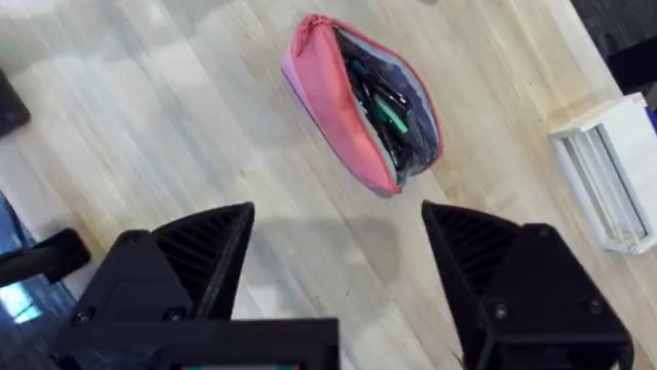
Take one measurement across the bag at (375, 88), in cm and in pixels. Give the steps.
Real size: about 12.5 cm
Endpoints: (319, 127), (409, 65)
Apparent size = sqrt((409 - 319)^2 + (127 - 65)^2) = 109 px
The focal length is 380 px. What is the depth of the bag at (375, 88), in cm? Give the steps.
Depth = focal length * real size / apparent size = 380 * 12.5 / 109 = 43.6 cm
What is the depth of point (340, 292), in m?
0.48
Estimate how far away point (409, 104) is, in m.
0.45
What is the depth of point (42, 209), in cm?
43.5
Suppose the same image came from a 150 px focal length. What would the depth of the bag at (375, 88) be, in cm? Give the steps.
Depth = focal length * real size / apparent size = 150 * 12.5 / 109 = 17.2 cm
